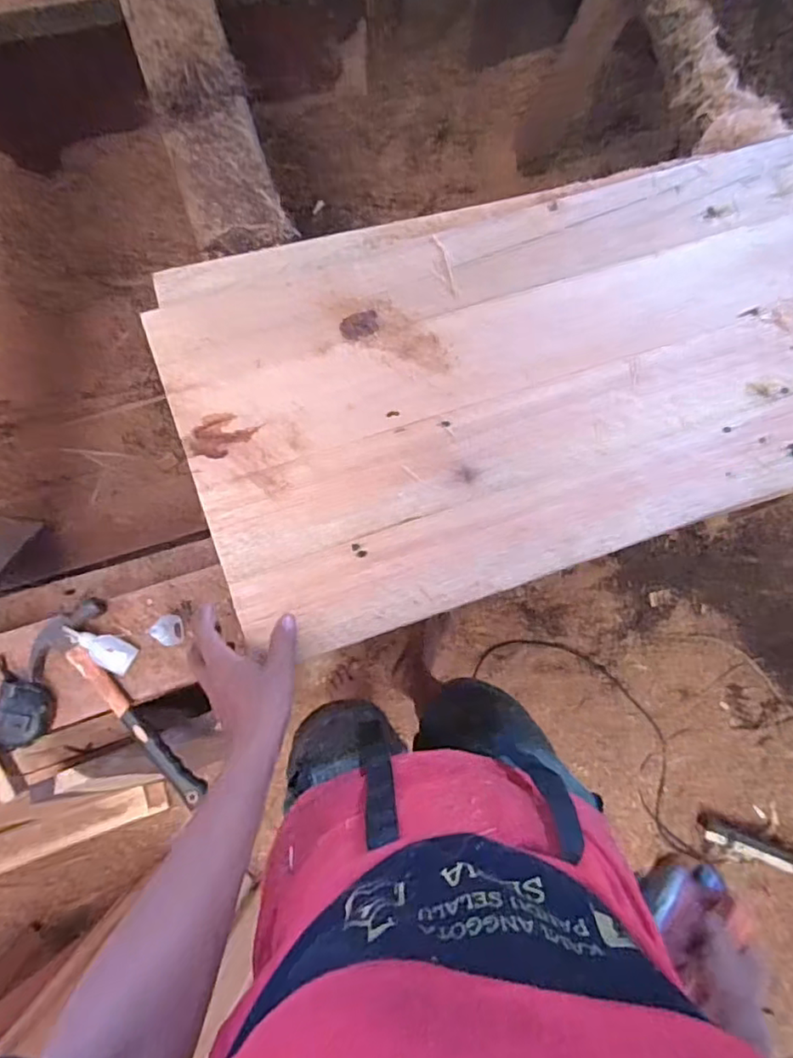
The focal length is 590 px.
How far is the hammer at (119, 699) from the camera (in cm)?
69.4
